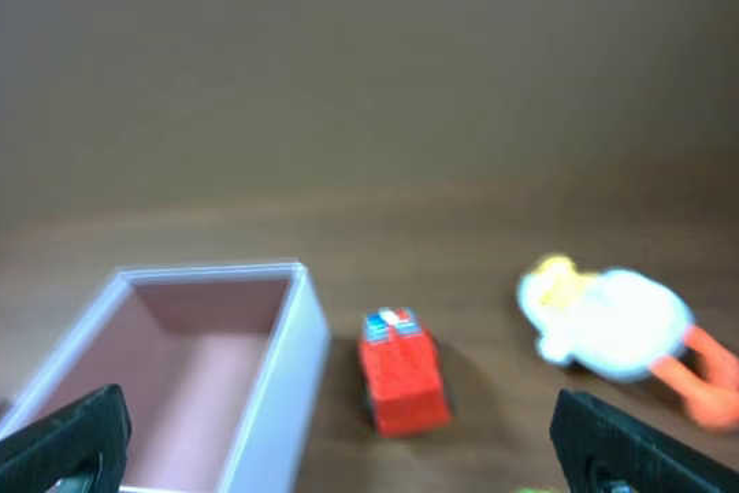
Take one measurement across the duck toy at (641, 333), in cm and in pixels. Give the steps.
Actual span ≈ 7.3 cm
Edges: (621, 382), (662, 285)
Apparent span = √((662 - 621)² + (382 - 285)²) = 105 px
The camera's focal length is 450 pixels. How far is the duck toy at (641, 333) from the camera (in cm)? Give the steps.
Distance from the camera = focal length × actual span / apparent span = 450 × 7.3 / 105 = 31.3 cm
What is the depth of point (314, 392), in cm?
38.1
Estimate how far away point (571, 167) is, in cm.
56.2
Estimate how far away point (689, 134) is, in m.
0.516
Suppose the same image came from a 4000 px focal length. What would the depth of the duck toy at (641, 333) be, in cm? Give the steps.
Distance from the camera = focal length × actual span / apparent span = 4000 × 7.3 / 105 = 278.1 cm
